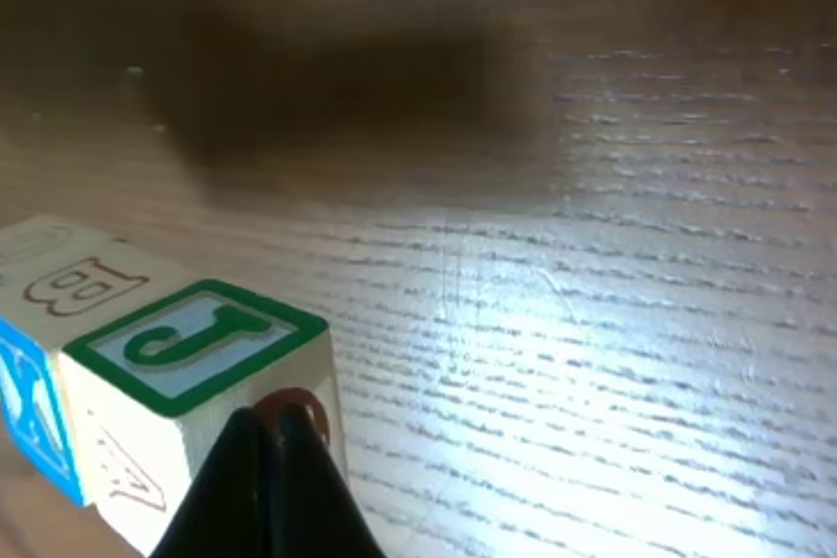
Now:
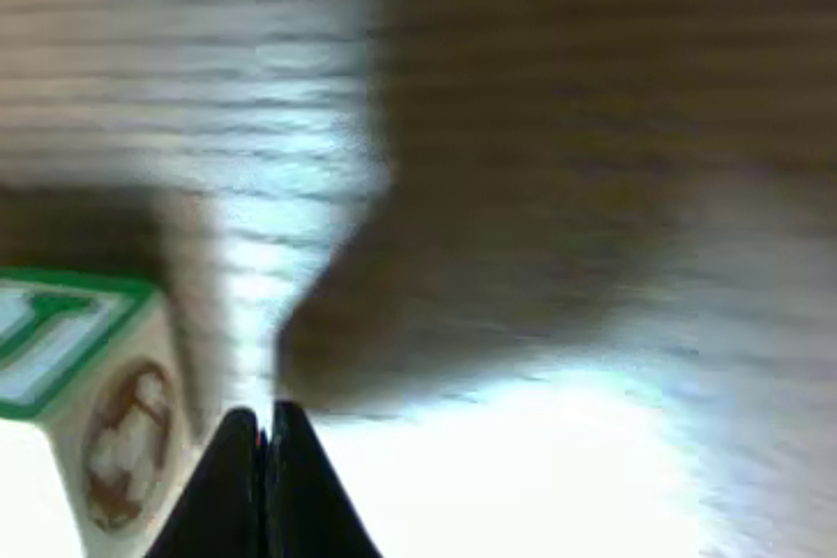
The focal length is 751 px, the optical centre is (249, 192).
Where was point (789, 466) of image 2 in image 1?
out of view
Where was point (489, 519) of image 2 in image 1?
[648, 439]
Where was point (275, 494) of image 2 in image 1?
on the gripper
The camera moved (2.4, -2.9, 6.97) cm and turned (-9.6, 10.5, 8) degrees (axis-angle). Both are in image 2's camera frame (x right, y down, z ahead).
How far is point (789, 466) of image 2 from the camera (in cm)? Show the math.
In image 1: out of view, so can't triangulate
Estimated depth ≈ 7.8 cm
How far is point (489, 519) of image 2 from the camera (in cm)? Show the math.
In image 1: (648, 439)
Lens distortion: small
With the camera's turn undone = (648, 439) rotated by (9.6, -10.5, -8) degrees = (494, 251)
Parallax in y = 251 - 519 = -268 px
Pixels from centre = 251 - 192 = 59 px
Depth = (focal length * move down - pixels from centre * move ahead) / parallax = (751 * (-2.9) - 59 * 6.97) / (-268) = (-2177.9 - 411.23) / (-268) = -2589.13 / (-268) = 9.7 cm
